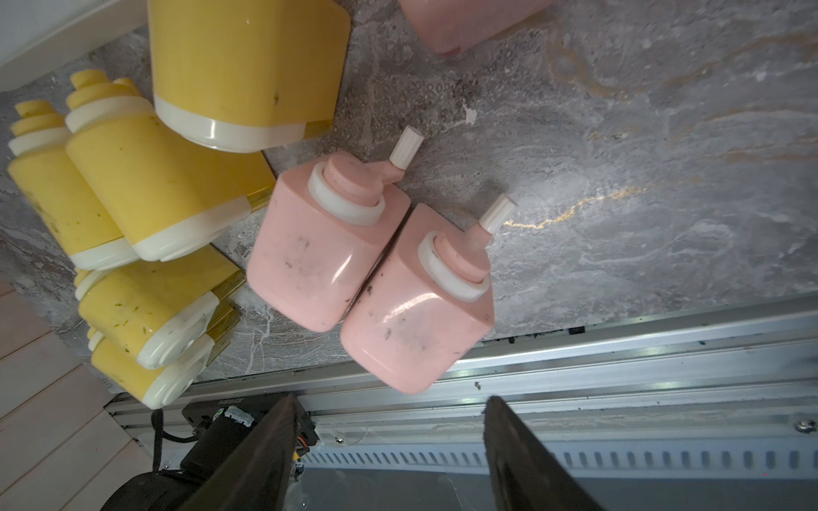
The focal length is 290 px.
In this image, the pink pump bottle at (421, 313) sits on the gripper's right.
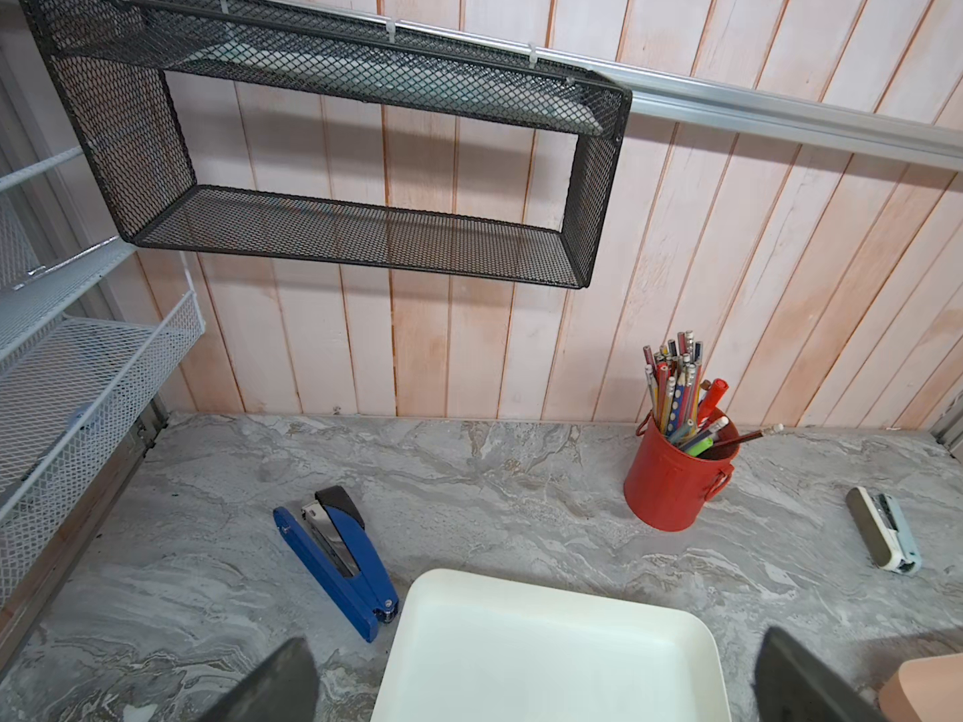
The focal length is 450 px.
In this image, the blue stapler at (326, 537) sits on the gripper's left.
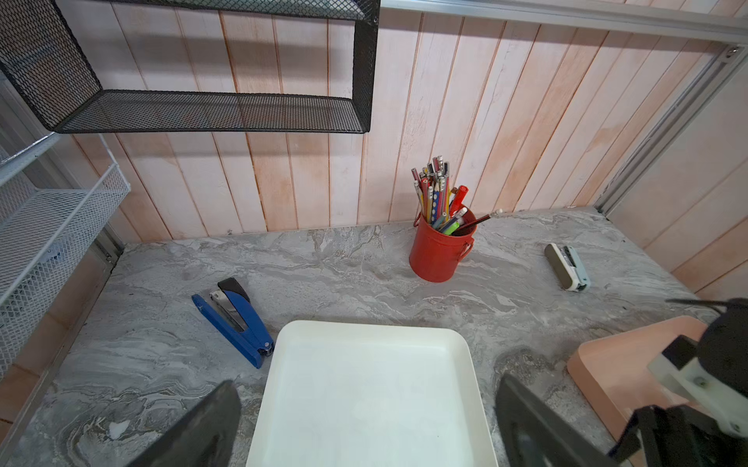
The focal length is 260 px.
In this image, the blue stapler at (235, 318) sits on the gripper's left.
